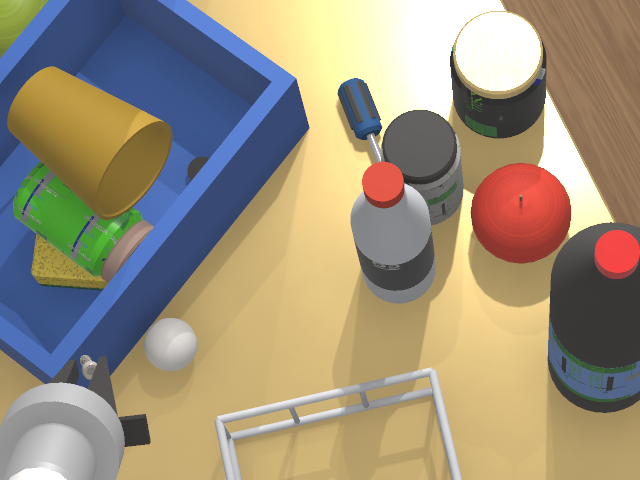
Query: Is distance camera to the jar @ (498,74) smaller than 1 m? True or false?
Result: False.
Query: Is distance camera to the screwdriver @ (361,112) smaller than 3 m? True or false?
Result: True.
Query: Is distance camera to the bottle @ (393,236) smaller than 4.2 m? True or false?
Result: True.
